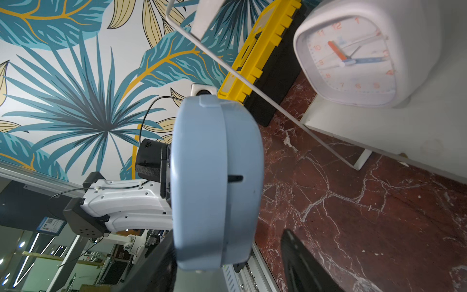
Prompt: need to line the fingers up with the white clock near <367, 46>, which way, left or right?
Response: right

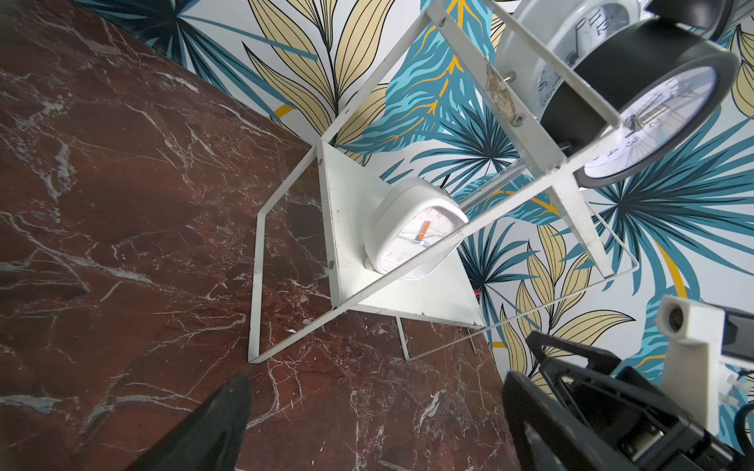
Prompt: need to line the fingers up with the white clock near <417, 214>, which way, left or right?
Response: right

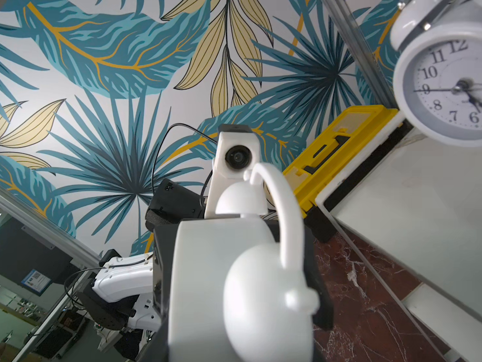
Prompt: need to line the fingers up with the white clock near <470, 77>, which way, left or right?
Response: right

